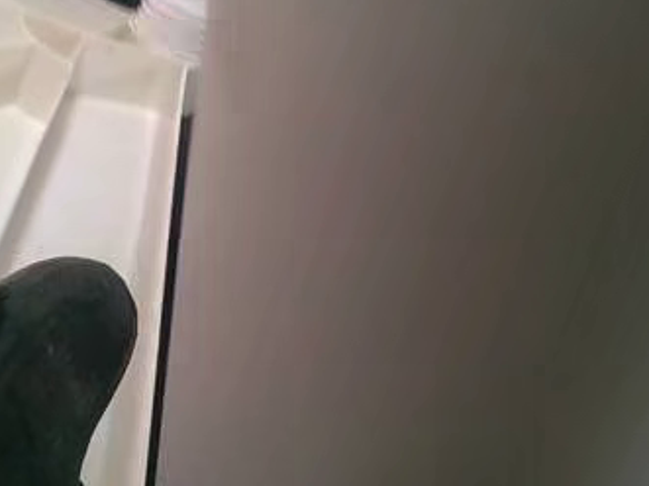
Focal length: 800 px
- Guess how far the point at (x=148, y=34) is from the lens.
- 0.425 m
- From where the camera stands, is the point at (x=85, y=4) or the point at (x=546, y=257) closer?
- the point at (x=546, y=257)
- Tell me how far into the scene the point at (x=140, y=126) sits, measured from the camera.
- 0.381 m
